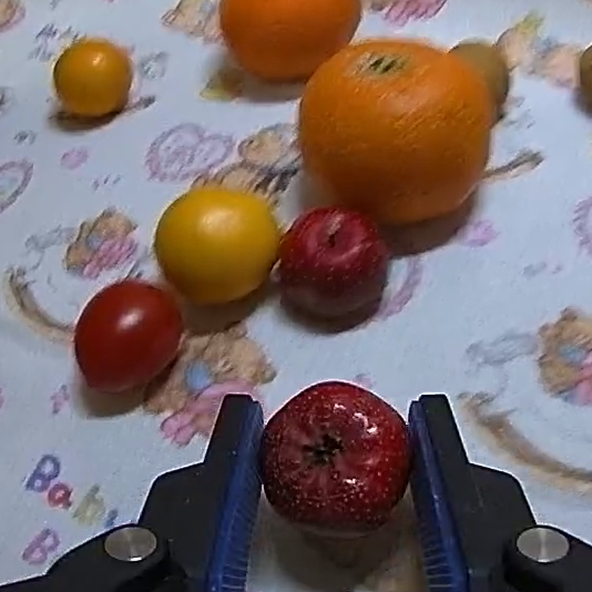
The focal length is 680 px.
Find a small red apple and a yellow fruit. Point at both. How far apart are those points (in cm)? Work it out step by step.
Small red apple: at (335, 455), depth ≈ 10.5 cm
Yellow fruit: at (217, 244), depth ≈ 15.4 cm
Offset across the image ≈ 4.3 cm
Depth offset = 15.4 − 10.5 = 4.9 cm
Distance = √(offset across the image² + depth offset²) = √(4.3² + 4.9²) = 6.5 cm
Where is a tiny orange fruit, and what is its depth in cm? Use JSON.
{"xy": [91, 78], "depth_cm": 21.4}
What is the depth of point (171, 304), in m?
0.152
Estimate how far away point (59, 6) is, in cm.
28.7
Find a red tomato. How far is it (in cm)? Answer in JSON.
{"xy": [126, 334], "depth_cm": 14.4}
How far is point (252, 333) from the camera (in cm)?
16.2
